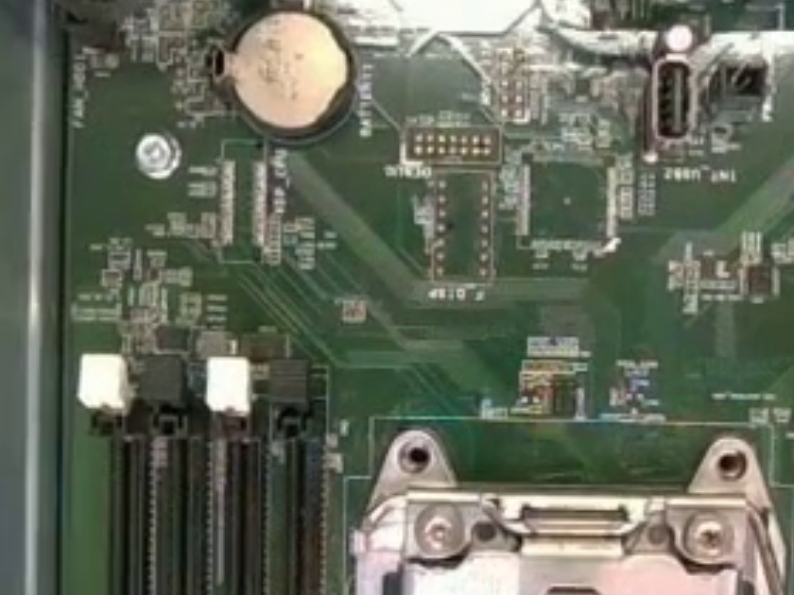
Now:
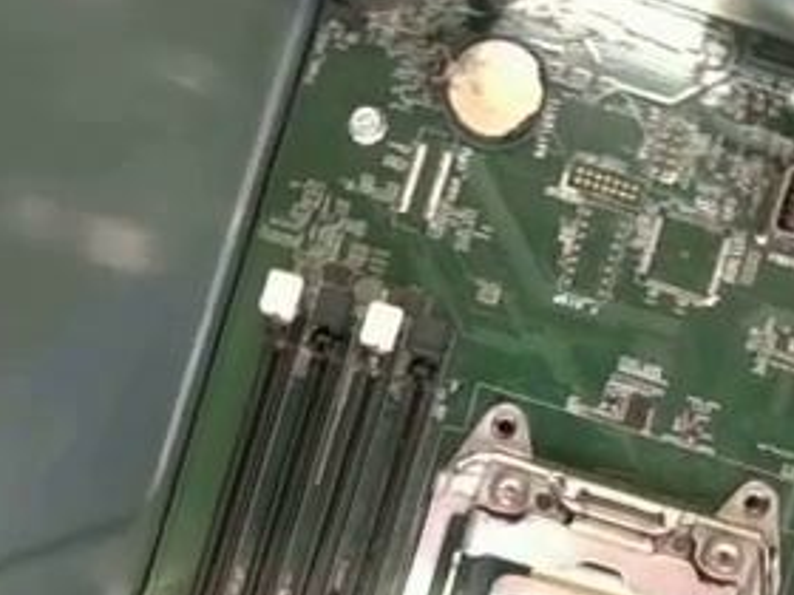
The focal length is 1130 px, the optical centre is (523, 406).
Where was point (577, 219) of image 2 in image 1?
[430, 195]
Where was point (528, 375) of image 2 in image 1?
[426, 390]
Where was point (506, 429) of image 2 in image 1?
[418, 459]
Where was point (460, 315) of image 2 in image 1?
[328, 344]
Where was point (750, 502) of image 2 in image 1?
[723, 465]
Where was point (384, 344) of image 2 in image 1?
[238, 404]
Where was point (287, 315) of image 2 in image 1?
[118, 403]
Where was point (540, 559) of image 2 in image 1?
out of view
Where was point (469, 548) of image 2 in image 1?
out of view
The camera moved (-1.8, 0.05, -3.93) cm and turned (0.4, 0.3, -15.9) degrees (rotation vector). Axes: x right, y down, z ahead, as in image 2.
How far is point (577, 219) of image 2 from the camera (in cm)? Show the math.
In image 1: (430, 195)
Lens distortion: small
With the camera's turn undone = (430, 195) rotated by (-0.4, -0.3, 15.9) degrees = (484, 185)
Parallax in x = 484 - 577 = -93 px
Pixels from centre = 484 - 523 = -39 px
Depth = (focal length · move right - pixels from centre · move ahead) / parallax = (1130 · (-1.8) - (-39) · (-3.93)) / (-93) = (-2034 - 153.27) / (-93) = -2187.27 / (-93) = 23.5 cm
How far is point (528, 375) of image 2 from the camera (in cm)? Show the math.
In image 1: (426, 390)
Lens distortion: small
With the camera's turn undone = (426, 390) rotated by (-0.4, -0.3, 15.9) degrees = (427, 371)
Parallax in x = 427 - 528 = -101 px
Pixels from centre = 427 - 523 = -96 px
Depth = (focal length · move right - pixels from centre · move ahead) / parallax = (1130 · (-1.8) - (-96) · (-3.93)) / (-101) = (-2034 - 377.28) / (-101) = -2411.28 / (-101) = 23.9 cm
